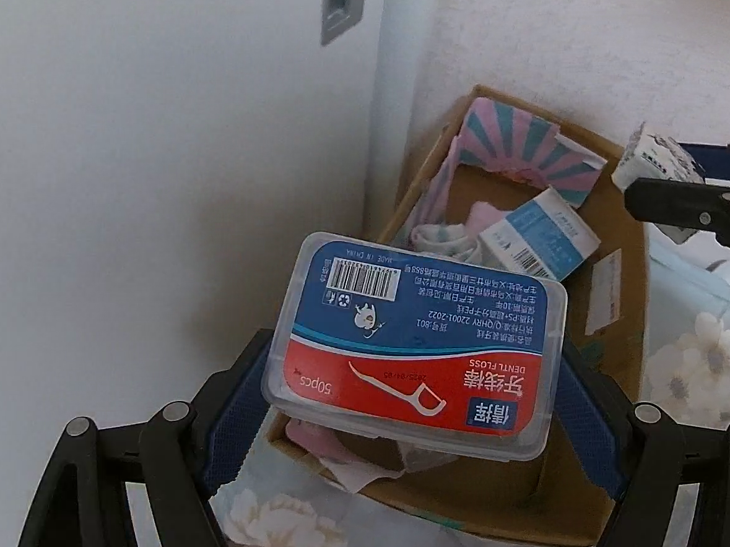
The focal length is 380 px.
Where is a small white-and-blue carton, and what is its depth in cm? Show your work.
Pixel: (537, 241)
Opposite edges: (511, 211), (562, 280)
Size in the image = √((562 - 511)² + (280 - 211)²) = 86 px
Physical size ≈ 7.5 cm
Distance from the camera = focal length · physical size / size in the image = 380 · 7.5 / 86 = 33.1 cm
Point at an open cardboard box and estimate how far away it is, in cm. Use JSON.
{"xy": [618, 290], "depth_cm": 27.7}
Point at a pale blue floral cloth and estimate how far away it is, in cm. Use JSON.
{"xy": [723, 364], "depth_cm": 33.1}
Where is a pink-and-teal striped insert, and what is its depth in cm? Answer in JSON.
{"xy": [512, 148], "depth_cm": 36.5}
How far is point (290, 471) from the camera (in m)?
0.28
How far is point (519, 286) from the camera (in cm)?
9.9
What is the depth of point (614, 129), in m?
0.31
